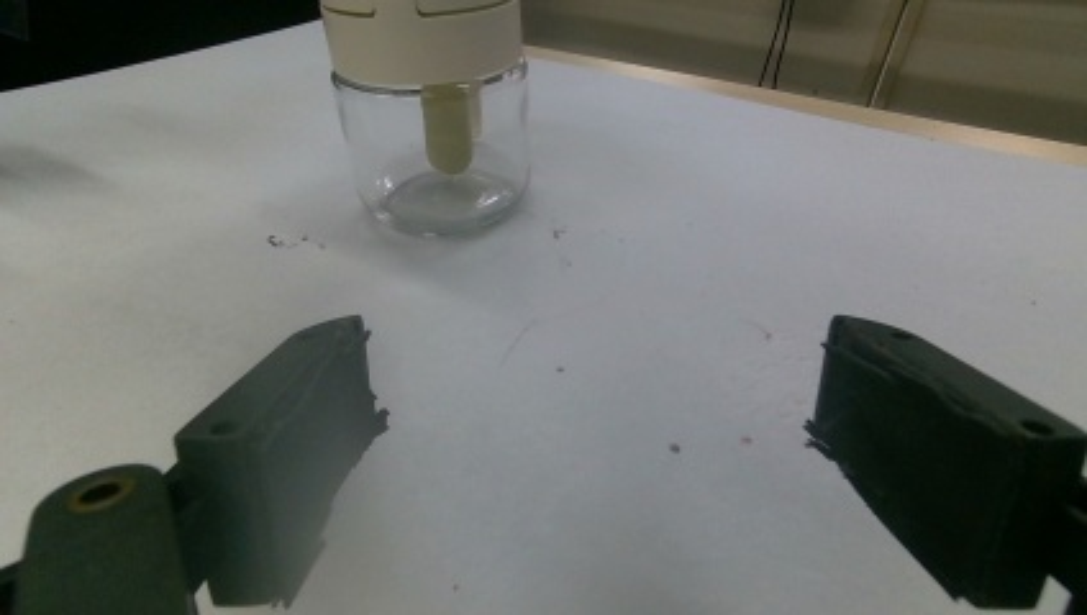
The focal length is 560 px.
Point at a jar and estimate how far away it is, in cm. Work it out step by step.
Location: (431, 137)
Endpoints: (342, 119), (524, 113)
Apparent span = √((524 − 342)² + (119 − 113)²) = 182 px
Actual span ≈ 7.6 cm
Depth = focal length × actual span ÷ apparent span = 560 × 7.6 ÷ 182 = 23.4 cm
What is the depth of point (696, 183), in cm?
29.4
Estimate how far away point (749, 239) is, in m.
0.250
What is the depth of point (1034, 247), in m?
0.240
